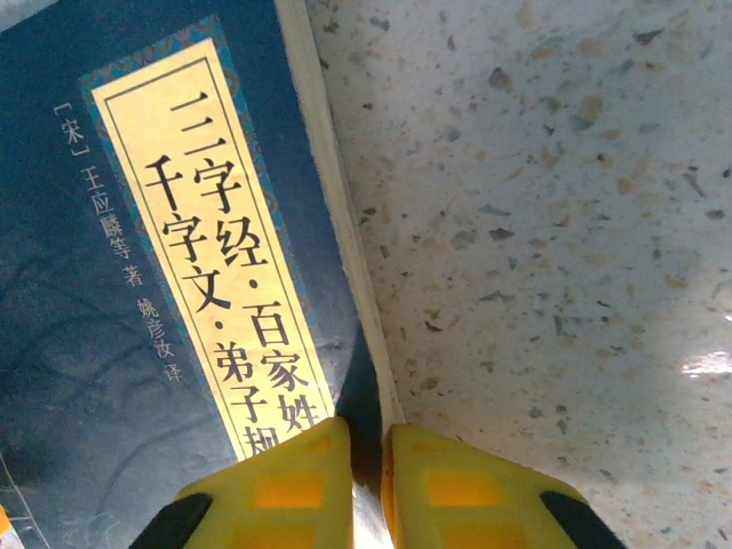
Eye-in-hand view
Prompt: What's farther from the viewpoint: the book @ x=149, y=286 or the point at x=280, y=128?
Response: the book @ x=149, y=286

Prompt: From the camera, how far is the point at x=358, y=303 in cm? Roughly is fine.
Response: ~8 centimetres

Prompt: Distance of the point at x=671, y=504 from the lens in cm? Roughly is fine.
Response: ~8 centimetres

Prompt: Say the depth of the point at x=578, y=294. Give it in cm. Roughly is fine.
Response: ~8 centimetres

Prompt: The book @ x=149, y=286 from the point at x=460, y=446, distance in cm? Roughly is fine.
Response: ~7 centimetres

